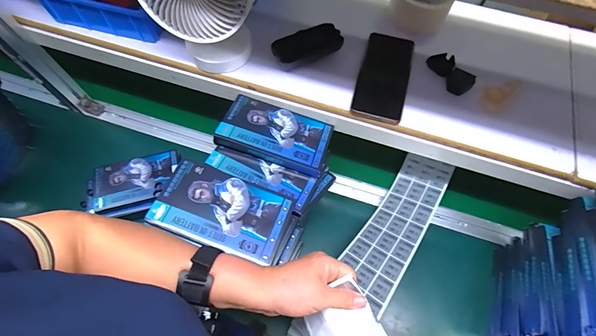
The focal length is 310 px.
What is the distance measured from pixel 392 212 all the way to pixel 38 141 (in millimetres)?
762

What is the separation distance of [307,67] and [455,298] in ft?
1.881

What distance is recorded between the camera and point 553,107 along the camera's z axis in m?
0.474

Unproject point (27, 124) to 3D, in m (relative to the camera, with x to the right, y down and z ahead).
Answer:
(-0.573, -0.091, 0.655)

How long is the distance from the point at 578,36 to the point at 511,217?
13.50 inches

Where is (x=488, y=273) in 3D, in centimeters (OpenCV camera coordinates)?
(37.0, 20.5, 60.3)

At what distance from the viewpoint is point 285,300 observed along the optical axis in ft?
1.060

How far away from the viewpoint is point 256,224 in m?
0.387

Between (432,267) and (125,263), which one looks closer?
(125,263)

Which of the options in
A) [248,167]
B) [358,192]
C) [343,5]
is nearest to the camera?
[248,167]

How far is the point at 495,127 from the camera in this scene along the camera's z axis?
1.544 feet

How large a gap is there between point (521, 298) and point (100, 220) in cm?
61.1

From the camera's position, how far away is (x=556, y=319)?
0.427 meters

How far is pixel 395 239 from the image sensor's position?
0.553 metres

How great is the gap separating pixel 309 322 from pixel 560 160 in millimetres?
412

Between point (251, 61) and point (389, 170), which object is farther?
point (389, 170)

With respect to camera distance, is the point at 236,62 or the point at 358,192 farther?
the point at 358,192

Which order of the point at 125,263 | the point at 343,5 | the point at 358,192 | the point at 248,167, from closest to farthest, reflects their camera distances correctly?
the point at 125,263 < the point at 248,167 < the point at 343,5 < the point at 358,192

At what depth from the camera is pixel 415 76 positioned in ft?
1.607

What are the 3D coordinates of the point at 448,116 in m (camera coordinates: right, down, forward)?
(0.229, -0.079, 0.474)

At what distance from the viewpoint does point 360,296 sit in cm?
34.9

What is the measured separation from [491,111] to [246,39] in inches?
15.60

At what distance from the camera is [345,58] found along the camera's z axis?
19.66 inches
